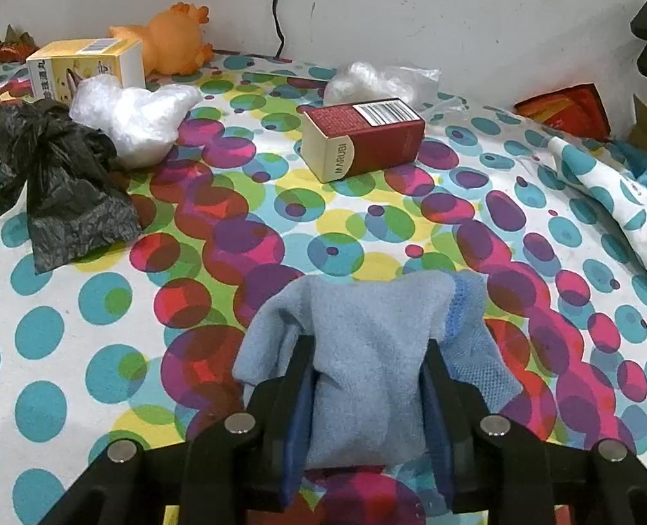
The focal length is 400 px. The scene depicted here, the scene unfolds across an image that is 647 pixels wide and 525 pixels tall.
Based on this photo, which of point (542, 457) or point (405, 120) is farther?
point (405, 120)

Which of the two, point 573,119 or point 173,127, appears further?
point 573,119

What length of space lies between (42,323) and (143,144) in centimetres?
9.5

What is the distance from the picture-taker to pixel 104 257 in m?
0.158

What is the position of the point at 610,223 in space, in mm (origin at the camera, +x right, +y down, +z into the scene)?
(190, -24, 212)

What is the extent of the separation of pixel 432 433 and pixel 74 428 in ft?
0.386

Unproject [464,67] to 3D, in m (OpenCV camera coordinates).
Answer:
(0.111, -0.157, 0.278)

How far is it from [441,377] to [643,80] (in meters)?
0.343

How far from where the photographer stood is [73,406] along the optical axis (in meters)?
0.115

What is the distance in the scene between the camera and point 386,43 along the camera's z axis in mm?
276

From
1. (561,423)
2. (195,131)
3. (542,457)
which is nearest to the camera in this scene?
(542,457)

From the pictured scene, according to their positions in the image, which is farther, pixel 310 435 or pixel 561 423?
pixel 561 423

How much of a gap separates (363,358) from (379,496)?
0.050m

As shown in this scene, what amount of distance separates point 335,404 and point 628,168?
30.1 cm

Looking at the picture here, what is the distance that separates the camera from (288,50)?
0.293 meters

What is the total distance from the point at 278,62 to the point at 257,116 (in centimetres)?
8.7

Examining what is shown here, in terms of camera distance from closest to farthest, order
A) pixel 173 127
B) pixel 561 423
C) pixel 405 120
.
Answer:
pixel 561 423 < pixel 173 127 < pixel 405 120

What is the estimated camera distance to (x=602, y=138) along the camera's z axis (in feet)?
0.924

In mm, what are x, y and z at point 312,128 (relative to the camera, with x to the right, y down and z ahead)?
(-6, -67, 191)

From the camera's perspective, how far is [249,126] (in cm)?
23.1

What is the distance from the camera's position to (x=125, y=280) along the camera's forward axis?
15.2 centimetres

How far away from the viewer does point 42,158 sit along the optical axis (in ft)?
0.503

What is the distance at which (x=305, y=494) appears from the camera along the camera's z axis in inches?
4.27
